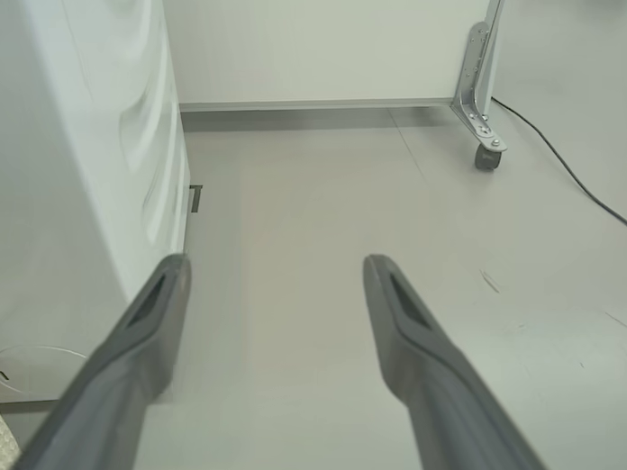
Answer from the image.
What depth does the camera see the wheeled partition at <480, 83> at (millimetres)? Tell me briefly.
Somewhere near 927 millimeters.
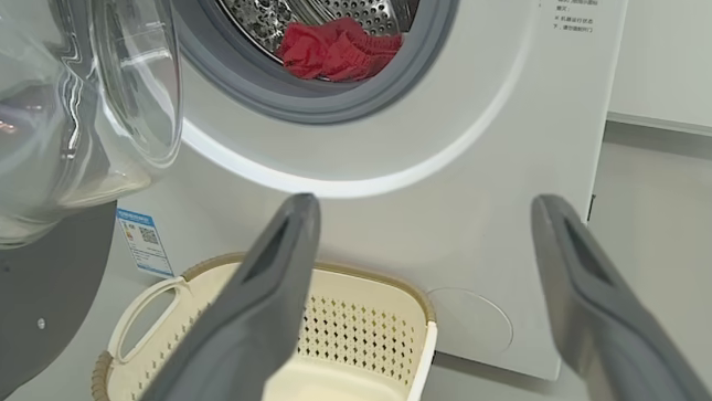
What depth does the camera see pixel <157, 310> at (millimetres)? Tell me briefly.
Somewhere near 562 millimeters.
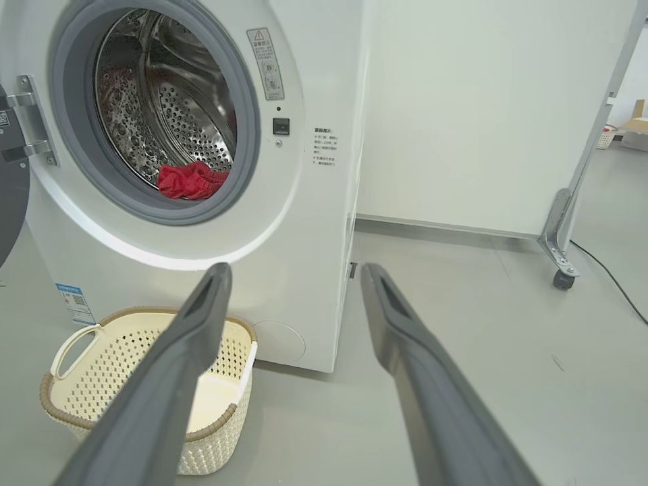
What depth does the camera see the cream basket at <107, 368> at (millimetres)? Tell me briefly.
Somewhere near 513 millimeters.
